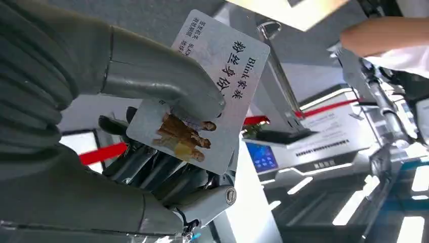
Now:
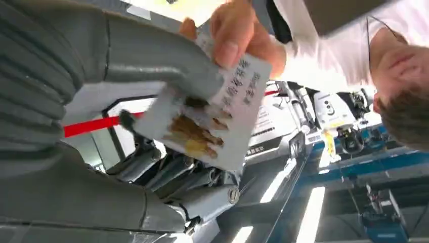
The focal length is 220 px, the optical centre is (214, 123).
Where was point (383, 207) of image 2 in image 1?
out of view
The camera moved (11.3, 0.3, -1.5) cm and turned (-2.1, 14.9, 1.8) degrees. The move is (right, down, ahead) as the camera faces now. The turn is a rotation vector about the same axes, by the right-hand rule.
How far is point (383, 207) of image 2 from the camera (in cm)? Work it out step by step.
Same point in image 1: out of view, so can't triangulate
Depth by eye ≈ 140.4 cm
